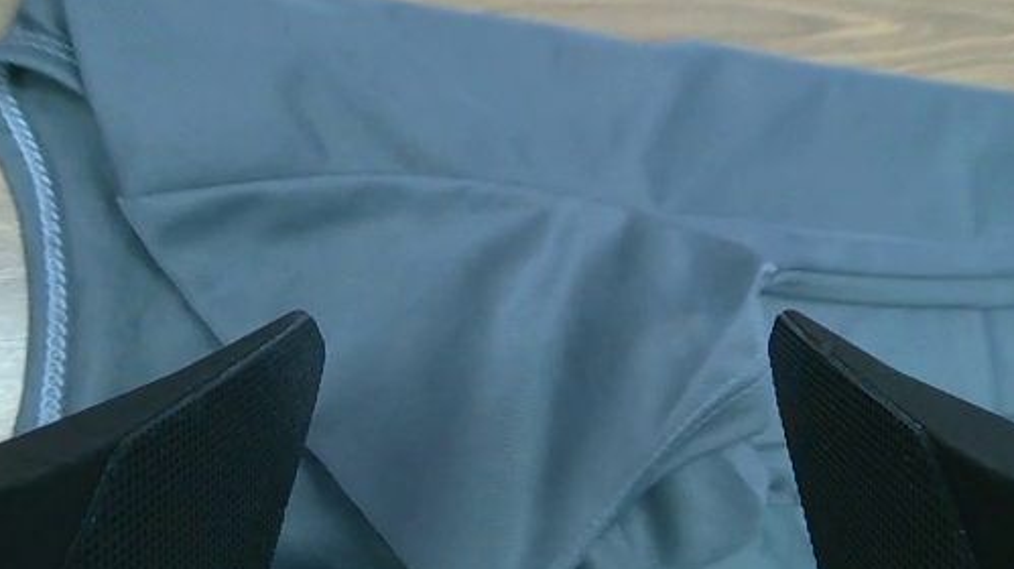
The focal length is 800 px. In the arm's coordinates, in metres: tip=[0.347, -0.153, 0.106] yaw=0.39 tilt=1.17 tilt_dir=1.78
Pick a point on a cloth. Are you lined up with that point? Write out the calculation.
Cloth: pixel (543, 232)
Where the gripper would land if lowered vertically: (436, 368)
Error right in the picture ≈ 0.033 m
Error up in the picture ≈ 0.043 m
Picture right, in the arm's axes = (cos(yaw), sin(yaw)) = (cos(0.39), sin(0.39)) = (0.925, 0.380)
Picture up, in the arm's axes = (-sin(yaw), cos(yaw)) = (-0.380, 0.925)
Move = error right × picture right + error up × picture up = 0.033 × (0.925, 0.380) + 0.043 × (-0.380, 0.925) = (0.014, 0.052) m
Goal = tip + move = (0.347, -0.153) + (0.014, 0.052) = (0.361, -0.101) m
Length of the move = √(0.014² + 0.052²) = 0.054 m
Lined up (within 0.02 m)? 0.054 ≥ 0.02, so no
